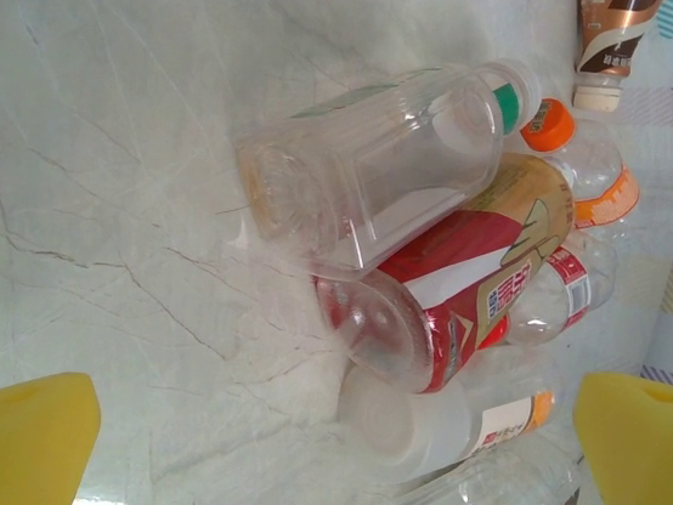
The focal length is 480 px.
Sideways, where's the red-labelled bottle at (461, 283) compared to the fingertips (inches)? right: 2.0
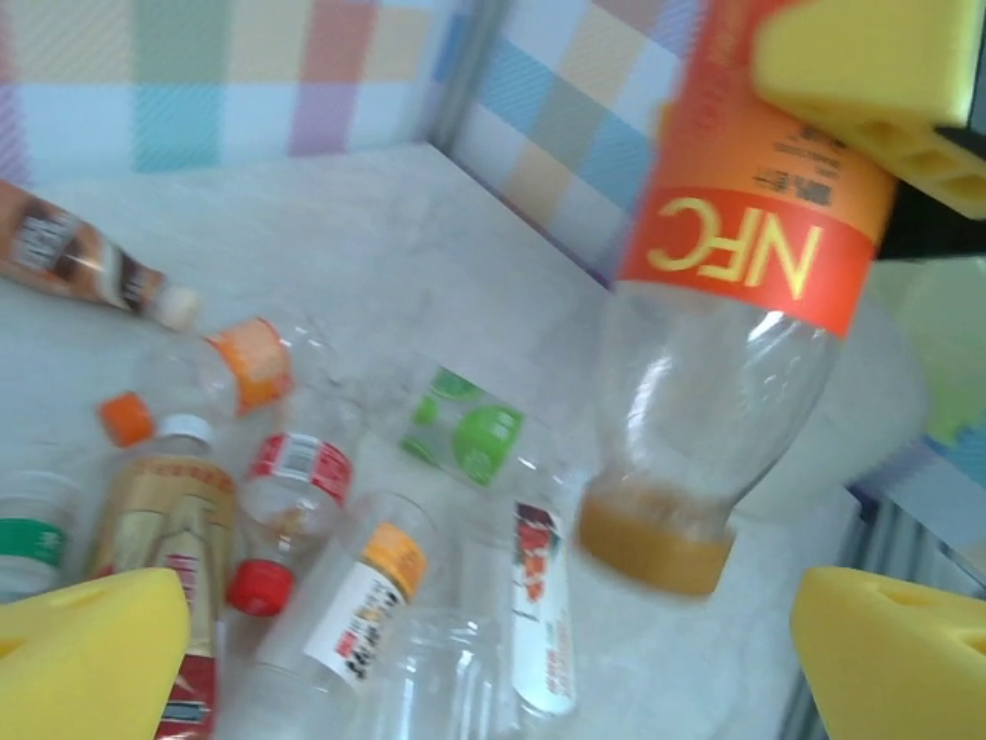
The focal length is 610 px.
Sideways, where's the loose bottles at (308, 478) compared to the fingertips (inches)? left: 3.9
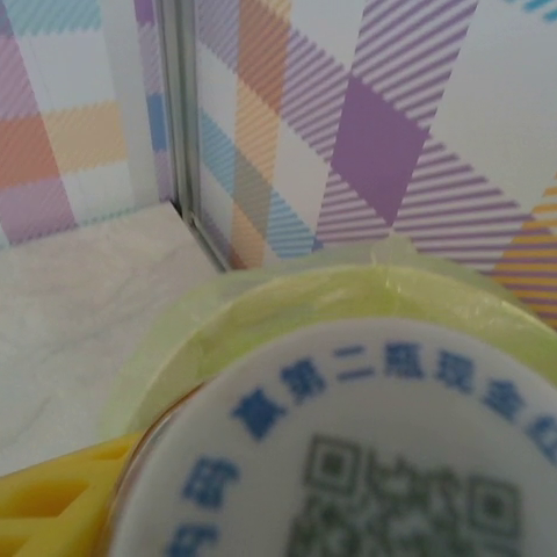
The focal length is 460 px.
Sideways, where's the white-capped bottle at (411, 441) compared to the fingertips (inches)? right: 0.4
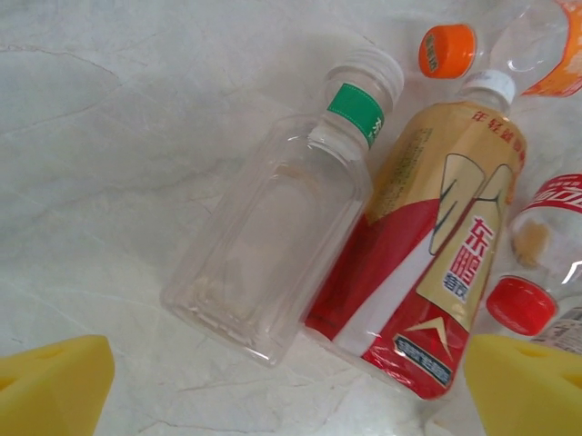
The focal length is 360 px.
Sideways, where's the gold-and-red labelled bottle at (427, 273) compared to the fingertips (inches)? right: 2.3
